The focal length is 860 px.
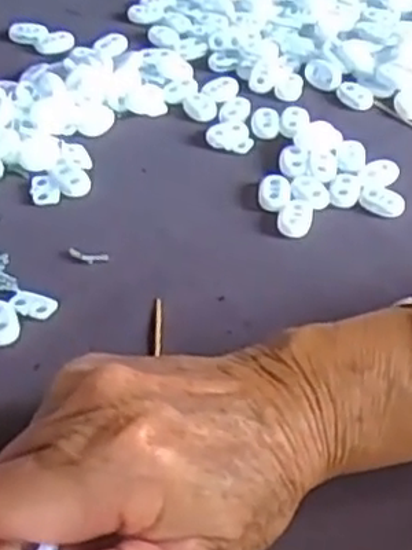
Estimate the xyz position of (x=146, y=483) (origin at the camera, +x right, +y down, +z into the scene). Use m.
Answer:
(-0.015, 0.055, 0.231)

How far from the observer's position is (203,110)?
0.461 meters

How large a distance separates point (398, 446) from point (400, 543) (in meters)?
0.034

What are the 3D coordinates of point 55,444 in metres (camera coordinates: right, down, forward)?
(-0.040, 0.046, 0.240)

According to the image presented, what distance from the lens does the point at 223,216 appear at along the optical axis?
0.411 metres

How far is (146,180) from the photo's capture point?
431 millimetres

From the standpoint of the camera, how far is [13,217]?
40.8 centimetres

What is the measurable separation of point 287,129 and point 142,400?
24.2cm

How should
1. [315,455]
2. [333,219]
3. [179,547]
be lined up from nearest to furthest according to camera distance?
[179,547]
[315,455]
[333,219]

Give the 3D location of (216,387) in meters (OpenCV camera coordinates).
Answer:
(0.004, 0.035, 0.271)

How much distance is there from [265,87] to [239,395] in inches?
10.08

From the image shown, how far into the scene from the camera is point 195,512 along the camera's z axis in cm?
23.7

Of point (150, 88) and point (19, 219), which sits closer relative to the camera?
point (19, 219)

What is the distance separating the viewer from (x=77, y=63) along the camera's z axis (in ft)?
1.581

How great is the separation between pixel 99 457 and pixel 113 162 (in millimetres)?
233

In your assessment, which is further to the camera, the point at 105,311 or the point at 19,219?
the point at 19,219

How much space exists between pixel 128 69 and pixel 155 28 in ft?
0.174

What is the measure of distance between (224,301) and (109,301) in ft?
0.159

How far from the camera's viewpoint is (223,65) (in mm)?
497

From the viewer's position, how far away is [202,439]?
0.249m

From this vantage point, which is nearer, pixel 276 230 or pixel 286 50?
pixel 276 230

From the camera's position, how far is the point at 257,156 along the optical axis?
0.441 m

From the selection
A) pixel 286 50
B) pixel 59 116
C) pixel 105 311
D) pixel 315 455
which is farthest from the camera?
pixel 286 50
